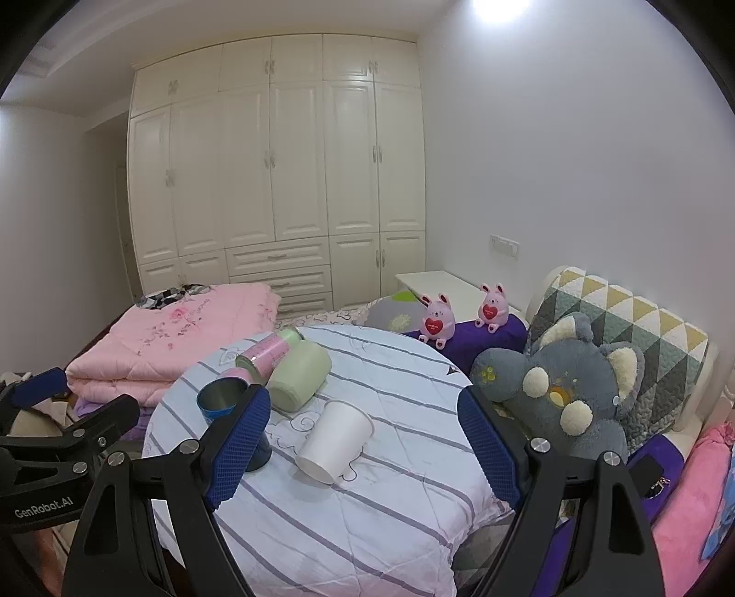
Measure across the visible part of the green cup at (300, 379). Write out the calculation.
True span ~ 7.2 cm
Edges: (279, 362), (315, 391)
Apparent span = sqrt((315 - 279)**2 + (391 - 362)**2) = 46 px
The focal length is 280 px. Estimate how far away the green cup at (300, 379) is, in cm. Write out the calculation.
Distance = focal length * true span / apparent span = 280 * 7.2 / 46 = 43.8 cm
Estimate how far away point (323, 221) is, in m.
2.014
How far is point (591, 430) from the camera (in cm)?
47.7
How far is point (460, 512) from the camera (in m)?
0.244
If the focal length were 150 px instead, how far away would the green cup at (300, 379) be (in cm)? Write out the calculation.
Distance = focal length * true span / apparent span = 150 * 7.2 / 46 = 23.5 cm
